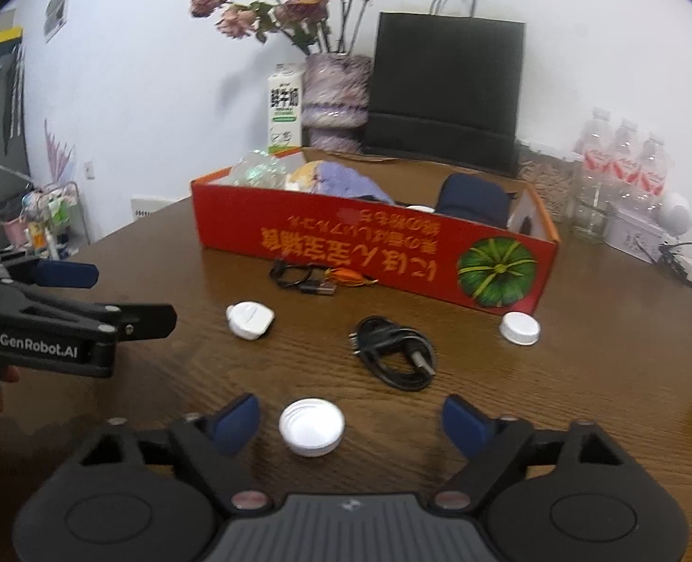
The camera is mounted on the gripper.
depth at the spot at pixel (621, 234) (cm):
43
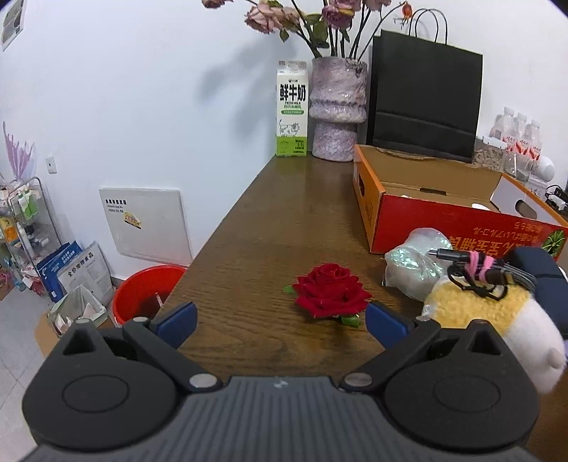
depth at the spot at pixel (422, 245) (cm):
20
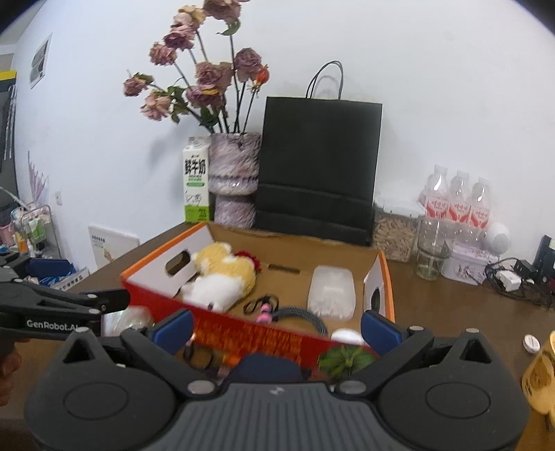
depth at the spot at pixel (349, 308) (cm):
34
